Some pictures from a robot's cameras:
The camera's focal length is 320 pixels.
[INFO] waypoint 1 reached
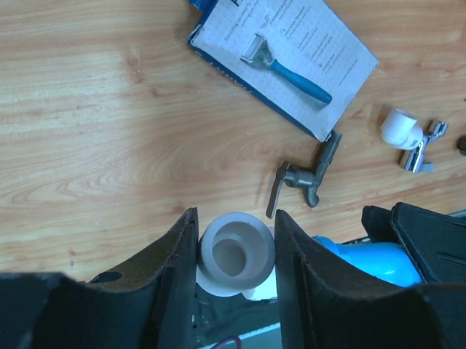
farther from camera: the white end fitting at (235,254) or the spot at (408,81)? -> the spot at (408,81)
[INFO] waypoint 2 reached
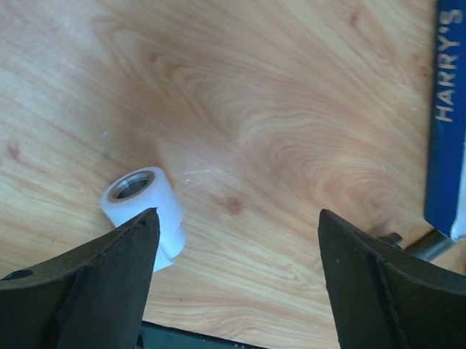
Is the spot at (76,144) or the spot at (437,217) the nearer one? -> the spot at (76,144)
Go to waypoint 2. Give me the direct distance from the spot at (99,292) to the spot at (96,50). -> 12.4 cm
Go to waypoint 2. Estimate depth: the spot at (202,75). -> 17.8 cm
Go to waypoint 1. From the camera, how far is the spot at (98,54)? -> 30.6 cm
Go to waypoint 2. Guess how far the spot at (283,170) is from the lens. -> 22.1 cm
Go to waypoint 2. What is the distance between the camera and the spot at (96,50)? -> 15.9 cm
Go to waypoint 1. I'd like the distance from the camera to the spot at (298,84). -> 34.2 cm
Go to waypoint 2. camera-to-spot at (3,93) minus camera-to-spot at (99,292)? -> 7.0 cm
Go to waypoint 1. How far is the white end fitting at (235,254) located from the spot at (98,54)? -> 26.1 cm
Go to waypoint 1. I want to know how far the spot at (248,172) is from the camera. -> 39.9 cm
